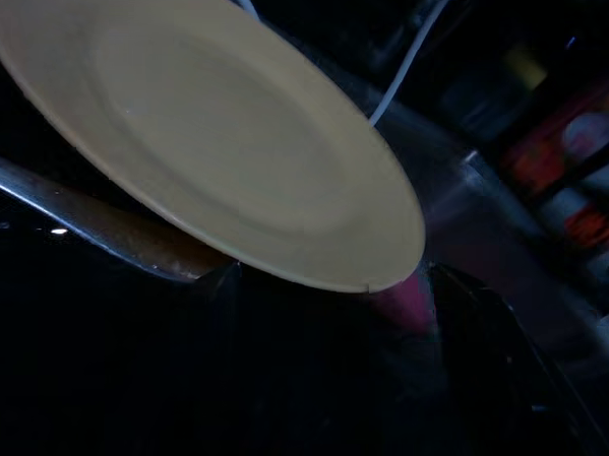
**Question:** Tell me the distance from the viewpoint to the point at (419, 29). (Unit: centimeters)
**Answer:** 52.4 cm

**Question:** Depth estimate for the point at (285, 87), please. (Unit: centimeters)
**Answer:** 25.0 cm

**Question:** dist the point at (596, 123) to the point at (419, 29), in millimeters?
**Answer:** 360 mm

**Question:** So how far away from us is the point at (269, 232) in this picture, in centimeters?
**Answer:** 14.6 cm

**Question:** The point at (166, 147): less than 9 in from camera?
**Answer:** yep

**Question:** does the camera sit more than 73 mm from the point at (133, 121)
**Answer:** yep

